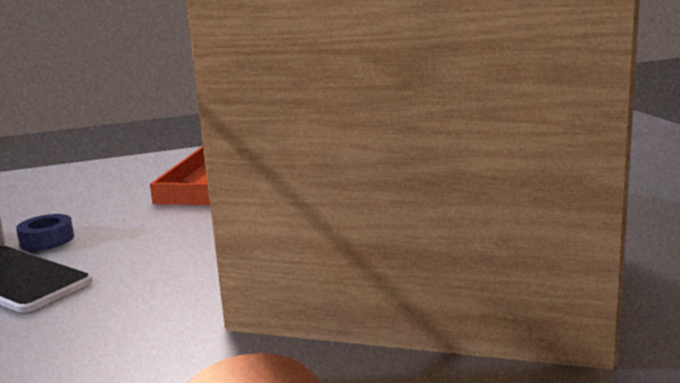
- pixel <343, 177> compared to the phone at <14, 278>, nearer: Pixel <343, 177>.
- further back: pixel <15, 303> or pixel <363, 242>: Pixel <15, 303>.
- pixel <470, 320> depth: 0.524m.
